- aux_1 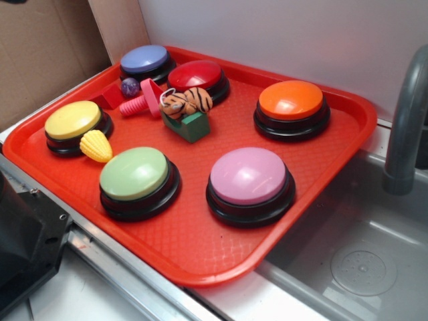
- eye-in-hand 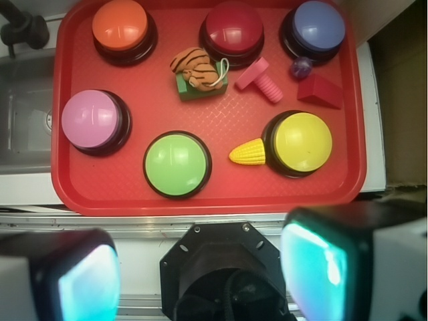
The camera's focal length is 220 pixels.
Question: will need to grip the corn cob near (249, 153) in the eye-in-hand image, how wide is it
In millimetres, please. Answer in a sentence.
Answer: The span of the corn cob near (249, 153) in the eye-in-hand image from edge to edge is 28 millimetres.

